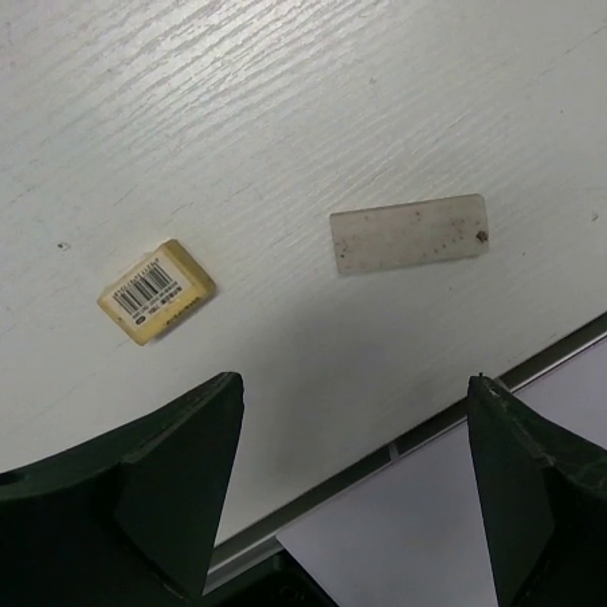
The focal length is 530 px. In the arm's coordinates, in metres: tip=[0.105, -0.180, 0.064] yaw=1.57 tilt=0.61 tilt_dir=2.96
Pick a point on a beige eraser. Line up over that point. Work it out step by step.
Beige eraser: pixel (168, 285)
Where the gripper would land: (340, 330)
Error right in the picture ≈ -0.059 m
Error up in the picture ≈ 0.021 m
Picture right, in the arm's axes = (cos(yaw), sin(yaw)) = (cos(1.57), sin(1.57)) = (0.001, 1.000)
Picture up, in the arm's axes = (-sin(yaw), cos(yaw)) = (-1.000, 0.001)
Move = error right × picture right + error up × picture up = -0.059 × (0.001, 1.000) + 0.021 × (-1.000, 0.001) = (-0.021, -0.059) m
Target = tip + move = (0.105, -0.180) + (-0.021, -0.059) = (0.084, -0.239) m
Length of the move = √((-0.021)² + (-0.059)²) = 0.063 m
Lined up to begin with (within 0.02 m)? 0.063 ≥ 0.02, so no
